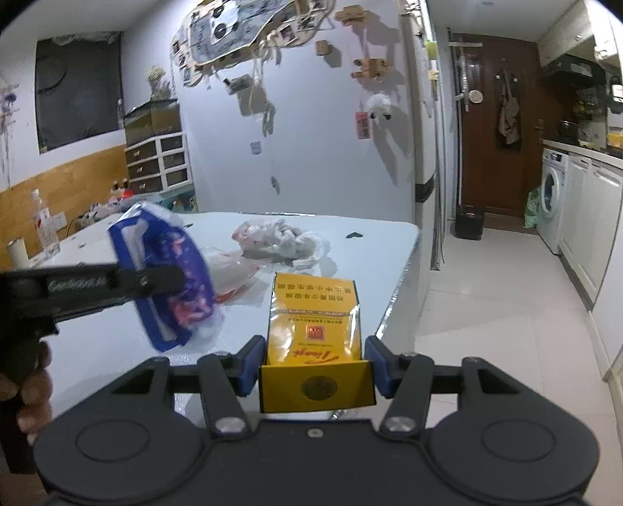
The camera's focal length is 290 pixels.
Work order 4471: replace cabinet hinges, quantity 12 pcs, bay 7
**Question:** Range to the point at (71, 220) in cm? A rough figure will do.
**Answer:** 122 cm

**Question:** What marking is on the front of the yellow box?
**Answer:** It has a small red square with dark lettering around it.

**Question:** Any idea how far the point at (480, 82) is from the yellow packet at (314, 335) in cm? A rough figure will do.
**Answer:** 314 cm

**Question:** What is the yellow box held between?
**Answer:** The black gripper's two fingers

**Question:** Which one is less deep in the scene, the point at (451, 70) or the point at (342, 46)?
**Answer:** the point at (342, 46)

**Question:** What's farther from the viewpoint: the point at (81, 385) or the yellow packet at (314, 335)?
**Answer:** the point at (81, 385)

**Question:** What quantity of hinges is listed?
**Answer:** 12 pcs

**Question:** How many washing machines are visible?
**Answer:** One

